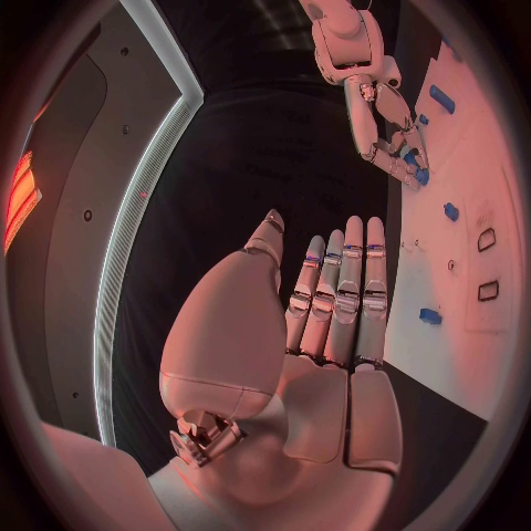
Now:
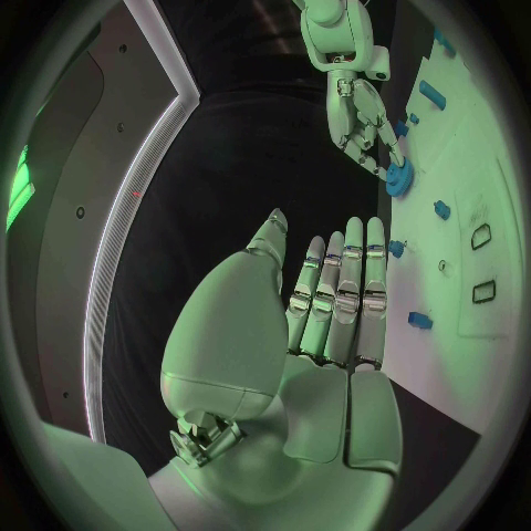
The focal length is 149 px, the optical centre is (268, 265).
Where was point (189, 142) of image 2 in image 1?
[194, 141]
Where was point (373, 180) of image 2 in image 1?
[382, 178]
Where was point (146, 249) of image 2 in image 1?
[154, 249]
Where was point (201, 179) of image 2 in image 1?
[208, 178]
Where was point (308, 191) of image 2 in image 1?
[315, 189]
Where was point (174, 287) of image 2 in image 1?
[182, 286]
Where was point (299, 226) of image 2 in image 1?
[307, 223]
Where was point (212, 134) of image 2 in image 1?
[218, 133]
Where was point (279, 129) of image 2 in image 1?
[285, 127]
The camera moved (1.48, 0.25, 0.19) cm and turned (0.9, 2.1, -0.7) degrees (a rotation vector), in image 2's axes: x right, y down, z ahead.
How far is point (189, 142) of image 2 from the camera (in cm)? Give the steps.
Same point in image 1: (194, 141)
Lens distortion: too large to triangulate
Depth: about 86.8 cm
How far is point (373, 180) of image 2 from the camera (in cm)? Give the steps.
Same point in image 1: (382, 178)
Lens distortion: too large to triangulate
Depth: about 56.0 cm
